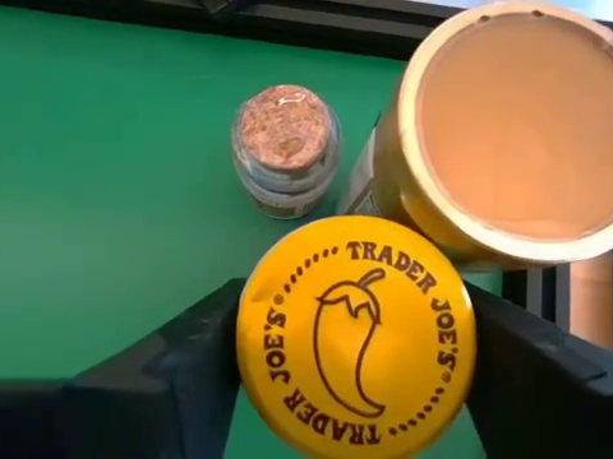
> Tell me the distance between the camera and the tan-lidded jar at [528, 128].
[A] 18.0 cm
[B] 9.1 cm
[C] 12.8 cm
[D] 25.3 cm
B
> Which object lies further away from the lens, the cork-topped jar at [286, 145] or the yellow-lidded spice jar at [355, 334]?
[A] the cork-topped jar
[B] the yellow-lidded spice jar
A
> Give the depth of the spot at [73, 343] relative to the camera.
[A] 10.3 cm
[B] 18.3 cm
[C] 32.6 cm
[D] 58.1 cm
B
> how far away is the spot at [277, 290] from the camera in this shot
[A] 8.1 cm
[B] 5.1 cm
A
